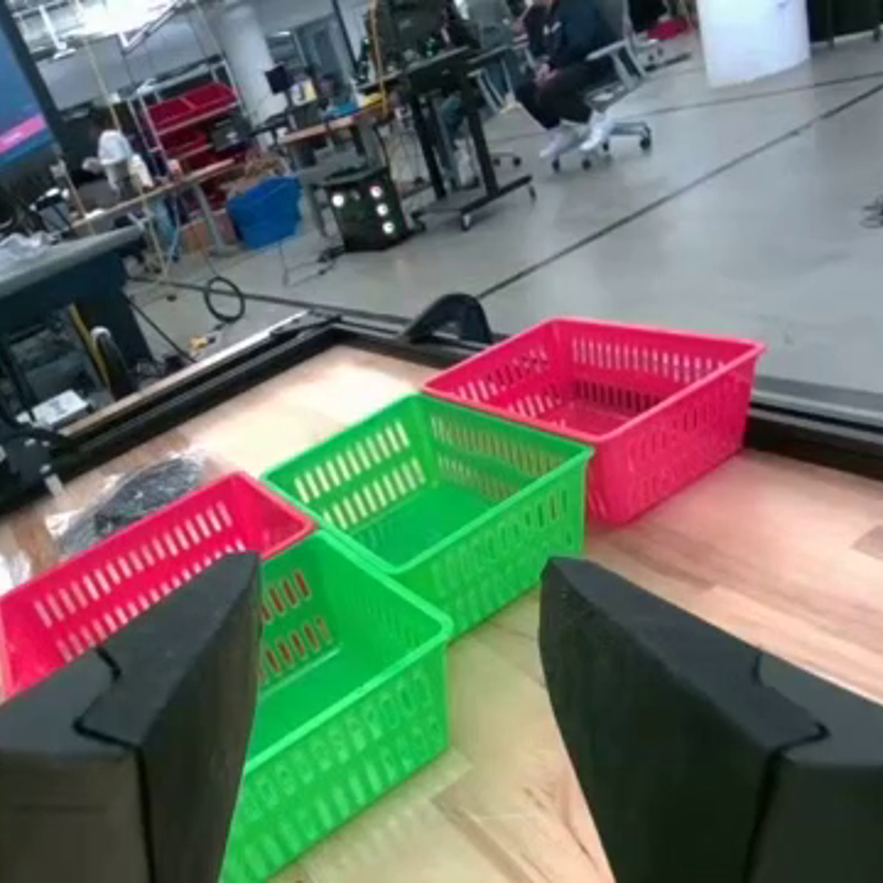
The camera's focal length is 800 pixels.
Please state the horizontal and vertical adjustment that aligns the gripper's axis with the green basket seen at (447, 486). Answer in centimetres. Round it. right: 6 centimetres and down: 14 centimetres
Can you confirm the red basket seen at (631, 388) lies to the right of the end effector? yep
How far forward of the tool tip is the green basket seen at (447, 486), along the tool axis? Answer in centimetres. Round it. about 34 centimetres
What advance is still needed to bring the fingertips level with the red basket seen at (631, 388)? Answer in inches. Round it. about 14 inches
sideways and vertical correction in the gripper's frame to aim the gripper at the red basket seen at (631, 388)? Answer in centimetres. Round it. right: 17 centimetres and down: 8 centimetres
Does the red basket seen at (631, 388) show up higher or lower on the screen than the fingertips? higher
